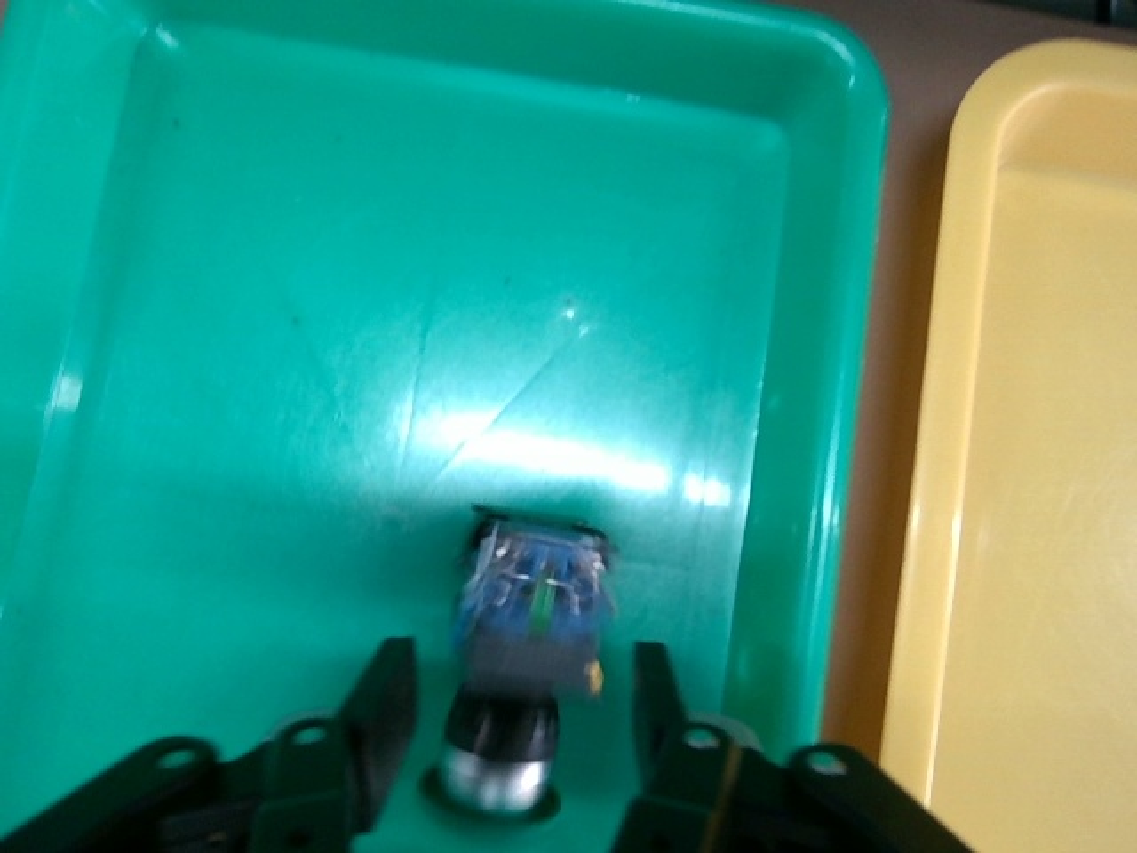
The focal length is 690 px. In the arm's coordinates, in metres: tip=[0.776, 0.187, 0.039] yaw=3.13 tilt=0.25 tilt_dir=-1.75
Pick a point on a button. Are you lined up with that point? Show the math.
Button: at (532, 613)
Going straight down, the gripper lands at: (527, 679)
Gap right in the picture ≈ 0.002 m
Gap up in the picture ≈ 0.016 m
Picture right, in the arm's axes = (cos(yaw), sin(yaw)) = (cos(3.13), sin(3.13)) = (-1.000, 0.012)
Picture up, in the arm's axes = (-sin(yaw), cos(yaw)) = (-0.012, -1.000)
Move = gap right * picture right + gap up * picture up = 0.002 * (-1.000, 0.012) + 0.016 * (-0.012, -1.000) = (-0.002, -0.016) m
New position = tip + move = (0.776, 0.187) + (-0.002, -0.016) = (0.774, 0.171) m
Distance to move = sqrt((-0.002)^2 + (-0.016)^2) = 0.016 m
Lined up (within 0.02 m)? 0.016 < 0.02, so yes
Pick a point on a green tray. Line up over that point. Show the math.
Green tray: at (269, 269)
Going straight down, the gripper lands at: (527, 679)
Gap right in the picture ≈ -0.078 m
Gap up in the picture ≈ 0.115 m
Picture right, in the arm's axes = (cos(yaw), sin(yaw)) = (cos(3.13), sin(3.13)) = (-1.000, 0.012)
Picture up, in the arm's axes = (-sin(yaw), cos(yaw)) = (-0.012, -1.000)
Move = gap right * picture right + gap up * picture up = -0.078 * (-1.000, 0.012) + 0.115 * (-0.012, -1.000) = (0.077, -0.116) m
New position = tip + move = (0.776, 0.187) + (0.077, -0.116) = (0.853, 0.071) m
Distance to move = sqrt(0.077^2 + (-0.116)^2) = 0.139 m
Lined up to begin with (within 0.02 m)? 0.139 >= 0.02, so no
